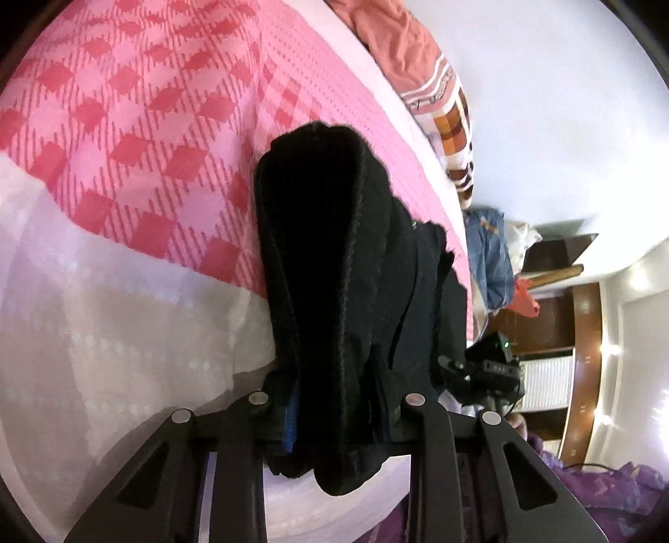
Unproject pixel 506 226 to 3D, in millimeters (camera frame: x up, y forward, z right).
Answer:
(312, 1161, 943)

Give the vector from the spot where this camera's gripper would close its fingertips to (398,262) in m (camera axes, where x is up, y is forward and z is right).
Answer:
(0.046, 0.008, 0.035)

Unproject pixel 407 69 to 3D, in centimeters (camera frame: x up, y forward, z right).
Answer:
(38.6, 33.3, 13.1)

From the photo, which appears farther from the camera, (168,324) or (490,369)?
(490,369)

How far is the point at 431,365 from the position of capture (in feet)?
0.942

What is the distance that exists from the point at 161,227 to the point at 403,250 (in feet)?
0.396

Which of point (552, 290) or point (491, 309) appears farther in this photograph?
point (552, 290)

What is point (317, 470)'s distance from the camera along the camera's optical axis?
83 mm

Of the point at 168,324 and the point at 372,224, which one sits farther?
the point at 372,224

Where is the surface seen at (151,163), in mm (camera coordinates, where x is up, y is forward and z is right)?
(40, 63, -61)

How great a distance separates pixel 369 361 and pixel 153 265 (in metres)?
0.086

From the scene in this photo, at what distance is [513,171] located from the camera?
2.608 feet

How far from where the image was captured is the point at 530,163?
724mm

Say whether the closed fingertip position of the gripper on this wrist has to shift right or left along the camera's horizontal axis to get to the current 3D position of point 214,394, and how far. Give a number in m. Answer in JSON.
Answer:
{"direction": "left", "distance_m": 0.043}

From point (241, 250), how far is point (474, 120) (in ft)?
2.765

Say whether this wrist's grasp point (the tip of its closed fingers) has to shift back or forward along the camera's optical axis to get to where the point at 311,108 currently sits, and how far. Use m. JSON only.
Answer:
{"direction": "forward", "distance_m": 0.025}

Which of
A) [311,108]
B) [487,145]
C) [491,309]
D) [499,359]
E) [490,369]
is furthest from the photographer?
[491,309]

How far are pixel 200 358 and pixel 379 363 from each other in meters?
0.067

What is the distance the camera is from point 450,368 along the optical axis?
30.7cm

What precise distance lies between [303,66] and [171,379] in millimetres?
225

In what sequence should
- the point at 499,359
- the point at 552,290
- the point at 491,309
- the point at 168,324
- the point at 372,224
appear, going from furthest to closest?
1. the point at 552,290
2. the point at 491,309
3. the point at 499,359
4. the point at 372,224
5. the point at 168,324

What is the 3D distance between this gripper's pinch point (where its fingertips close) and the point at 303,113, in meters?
0.152

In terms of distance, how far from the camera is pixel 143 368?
0.057m

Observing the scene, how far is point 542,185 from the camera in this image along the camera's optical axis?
82.9 centimetres

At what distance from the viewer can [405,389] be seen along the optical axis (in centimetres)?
8.5

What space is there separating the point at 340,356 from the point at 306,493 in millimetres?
89

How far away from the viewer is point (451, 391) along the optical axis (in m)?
0.354
